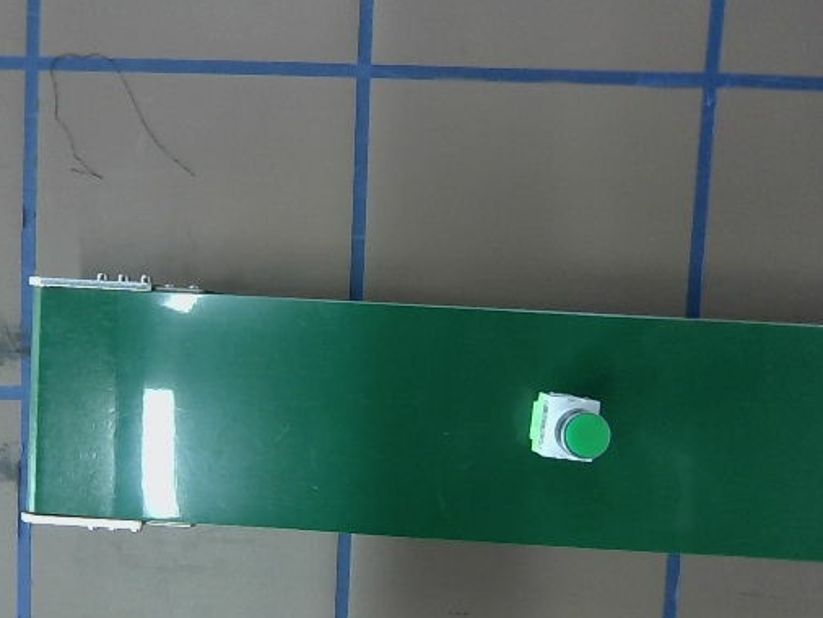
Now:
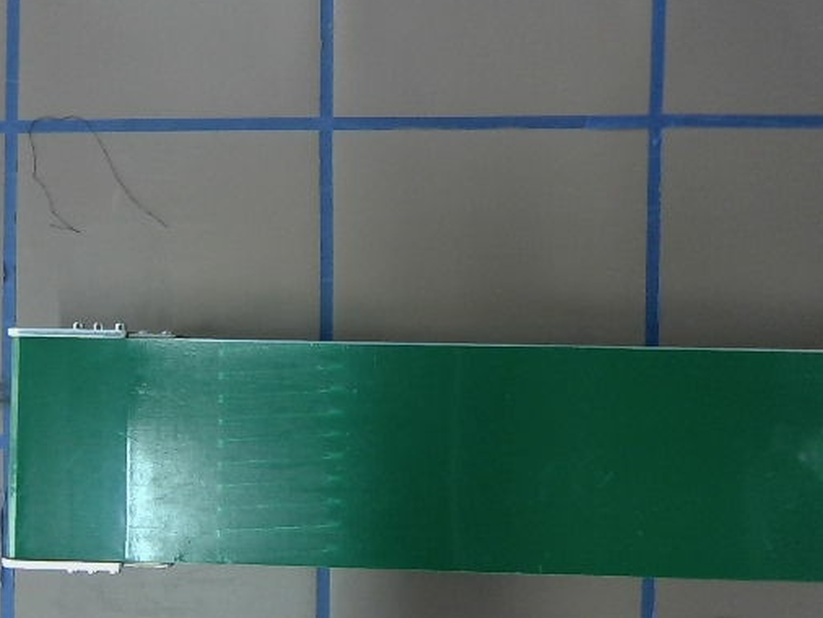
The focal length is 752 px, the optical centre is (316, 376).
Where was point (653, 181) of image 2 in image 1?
[704, 144]
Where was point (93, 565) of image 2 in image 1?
[113, 522]
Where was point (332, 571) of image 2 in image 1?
[352, 535]
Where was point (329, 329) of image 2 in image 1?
[359, 288]
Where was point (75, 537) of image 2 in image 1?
[96, 494]
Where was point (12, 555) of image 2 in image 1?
[31, 510]
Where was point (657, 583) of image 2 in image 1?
[682, 557]
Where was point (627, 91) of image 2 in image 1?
[682, 47]
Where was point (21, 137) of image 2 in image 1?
[43, 75]
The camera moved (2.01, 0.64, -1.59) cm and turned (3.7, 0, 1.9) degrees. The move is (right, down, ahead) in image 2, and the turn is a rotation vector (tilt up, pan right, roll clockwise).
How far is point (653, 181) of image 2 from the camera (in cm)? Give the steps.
Same point in image 1: (704, 144)
Lens distortion: small
With the camera's turn undone = (704, 144) rotated by (-3.7, 0, -1.9) degrees = (690, 184)
Disparity in x = 690 - 653 = 37 px
Pixels from centre = 690 - 316 = 374 px
Depth = (focal length · move right - pixels from centre · move ahead) / disparity = (752 · 2.01 - 374 · (-1.59)) / 37 = (1511.52 - (-594.66)) / 37 = 2106.18 / 37 = 56.9 cm
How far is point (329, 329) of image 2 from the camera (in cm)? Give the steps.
Same point in image 1: (359, 288)
Lens distortion: small
With the camera's turn undone = (359, 288) rotated by (-3.7, 0, -1.9) degrees = (357, 336)
Disparity in x = 357 - 329 = 28 px
Pixels from centre = 357 - 316 = 41 px
Depth = (focal length · move right - pixels from centre · move ahead) / disparity = (752 · 2.01 - 41 · (-1.59)) / 28 = (1511.52 - (-65.19)) / 28 = 1576.71 / 28 = 56.3 cm
